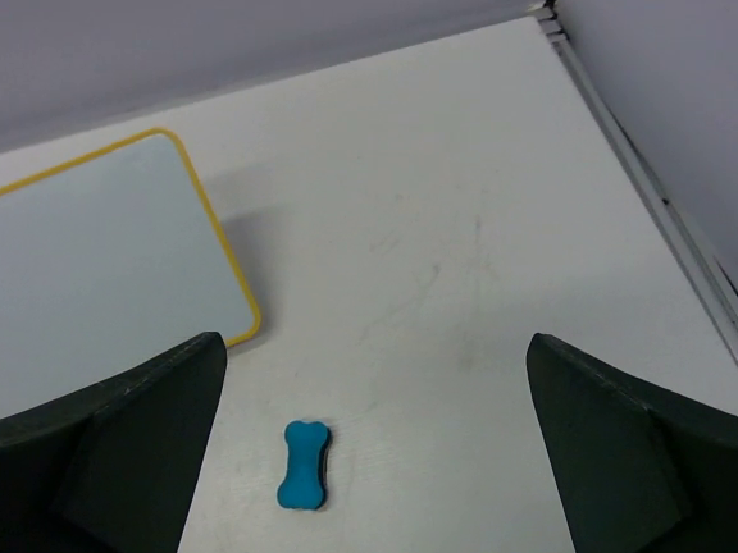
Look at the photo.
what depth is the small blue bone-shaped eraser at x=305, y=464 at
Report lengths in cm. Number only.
42.6

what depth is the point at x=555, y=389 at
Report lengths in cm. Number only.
12.4

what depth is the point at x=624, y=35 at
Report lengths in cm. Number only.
56.6

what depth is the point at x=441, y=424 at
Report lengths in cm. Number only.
44.7

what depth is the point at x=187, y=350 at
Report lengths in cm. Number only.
12.7

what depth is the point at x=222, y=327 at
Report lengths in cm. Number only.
47.3

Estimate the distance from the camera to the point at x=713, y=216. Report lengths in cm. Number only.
49.7

